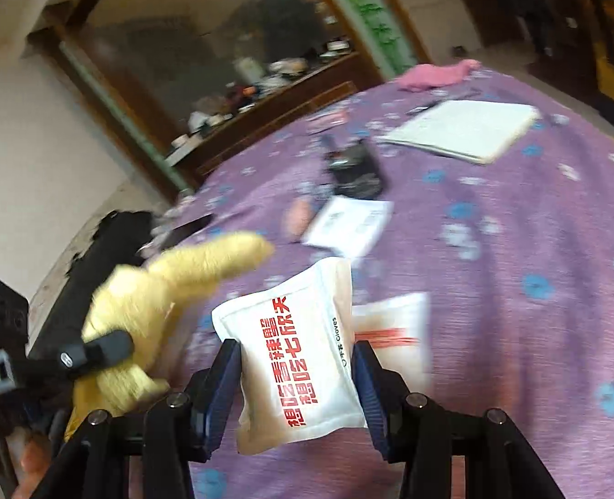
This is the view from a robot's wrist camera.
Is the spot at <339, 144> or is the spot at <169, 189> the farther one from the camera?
The spot at <169, 189>
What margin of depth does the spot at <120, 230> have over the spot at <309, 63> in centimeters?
22.4 centimeters
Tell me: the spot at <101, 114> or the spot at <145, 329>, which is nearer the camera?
The spot at <145, 329>
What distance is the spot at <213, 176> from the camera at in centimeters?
86.3 centimeters
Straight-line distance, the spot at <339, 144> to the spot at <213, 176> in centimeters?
52.7 centimeters
